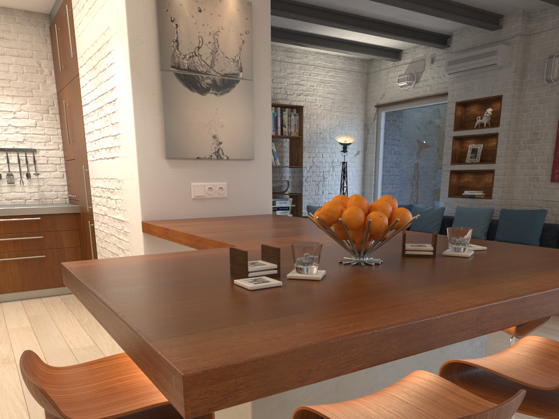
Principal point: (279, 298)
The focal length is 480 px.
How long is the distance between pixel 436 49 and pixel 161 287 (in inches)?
273

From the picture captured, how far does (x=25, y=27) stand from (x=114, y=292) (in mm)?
4974

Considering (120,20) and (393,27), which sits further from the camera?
(393,27)

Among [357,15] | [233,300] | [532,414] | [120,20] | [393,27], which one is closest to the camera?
[233,300]

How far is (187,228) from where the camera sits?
2653 millimetres

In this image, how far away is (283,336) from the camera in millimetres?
862

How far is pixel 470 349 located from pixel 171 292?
3.76 ft

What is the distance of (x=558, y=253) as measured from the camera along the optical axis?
1741 mm

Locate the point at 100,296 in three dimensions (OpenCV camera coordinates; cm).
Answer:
(-43, 0, 115)

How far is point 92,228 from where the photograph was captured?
14.6ft

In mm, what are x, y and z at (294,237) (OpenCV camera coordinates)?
(70, -285, 2235)

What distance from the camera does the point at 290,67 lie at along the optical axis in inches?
280

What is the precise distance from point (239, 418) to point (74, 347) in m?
2.51

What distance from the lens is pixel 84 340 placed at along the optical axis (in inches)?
142

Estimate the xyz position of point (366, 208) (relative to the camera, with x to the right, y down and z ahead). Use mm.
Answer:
(268, -277, 1465)

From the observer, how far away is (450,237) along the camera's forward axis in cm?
170

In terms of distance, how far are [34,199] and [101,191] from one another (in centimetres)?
170

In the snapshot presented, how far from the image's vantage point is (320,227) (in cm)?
155

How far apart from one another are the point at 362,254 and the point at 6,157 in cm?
477

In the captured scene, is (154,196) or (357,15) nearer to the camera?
(154,196)

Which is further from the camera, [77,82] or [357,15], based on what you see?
[357,15]

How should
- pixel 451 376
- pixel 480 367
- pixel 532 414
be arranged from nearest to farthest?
pixel 532 414 → pixel 480 367 → pixel 451 376

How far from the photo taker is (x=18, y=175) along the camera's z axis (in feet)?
16.5
